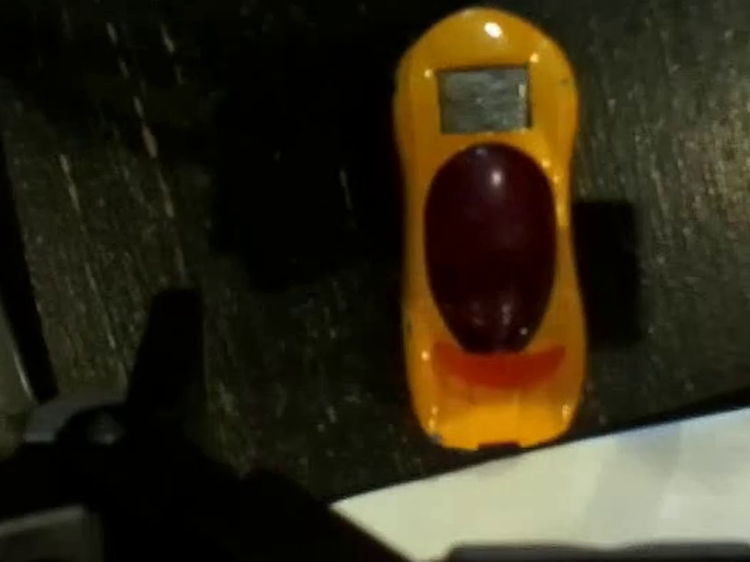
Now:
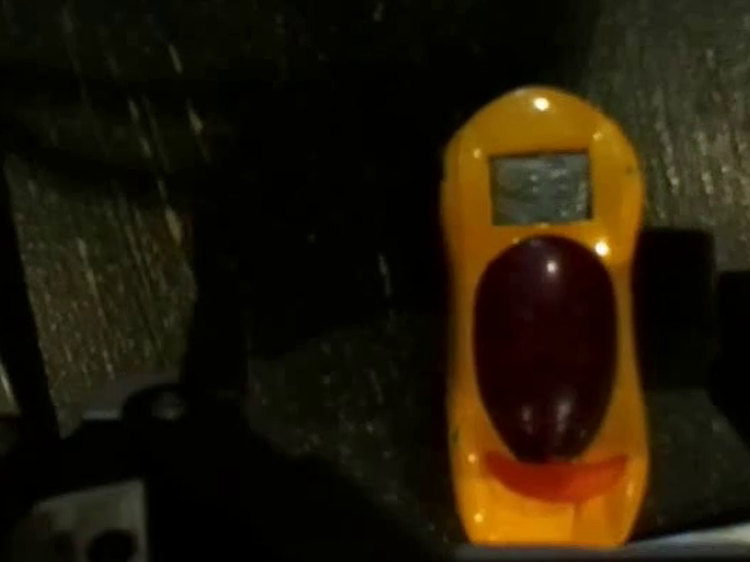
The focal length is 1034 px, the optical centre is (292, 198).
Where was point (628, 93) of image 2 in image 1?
[565, 16]
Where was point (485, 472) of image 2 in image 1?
[437, 366]
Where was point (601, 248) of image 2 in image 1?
[540, 155]
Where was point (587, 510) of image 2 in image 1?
[531, 396]
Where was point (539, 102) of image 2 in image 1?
[485, 24]
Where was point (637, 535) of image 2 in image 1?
[578, 426]
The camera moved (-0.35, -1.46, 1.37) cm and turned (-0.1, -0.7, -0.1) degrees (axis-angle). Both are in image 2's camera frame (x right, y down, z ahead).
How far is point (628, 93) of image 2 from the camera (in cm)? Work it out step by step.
In image 1: (565, 16)
Lens distortion: small
With the camera's turn undone = (565, 16) rotated by (0.1, 0.7, 0.1) degrees = (579, 14)
Shift in y = 14 - 93 = -79 px
Pixels from centre = 14 - 198 = -184 px
Depth = (focal length · move down - pixels from centre · move ahead) / shift = (1034 · (-1.46) - (-184) · 1.37) / (-79) = (-1509.64 - (-252.08)) / (-79) = -1257.56 / (-79) = 15.9 cm
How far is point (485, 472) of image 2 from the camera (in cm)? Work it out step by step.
In image 1: (437, 366)
Lens distortion: small
With the camera's turn undone = (437, 366) rotated by (0.1, 0.7, 0.1) degrees = (450, 365)
Shift in y = 365 - 472 = -107 px
Pixels from centre = 365 - 198 = 167 px
Depth = (focal length · move down - pixels from centre · move ahead) / shift = (1034 · (-1.46) - 167 · 1.37) / (-107) = (-1509.64 - 228.79) / (-107) = -1738.43 / (-107) = 16.2 cm
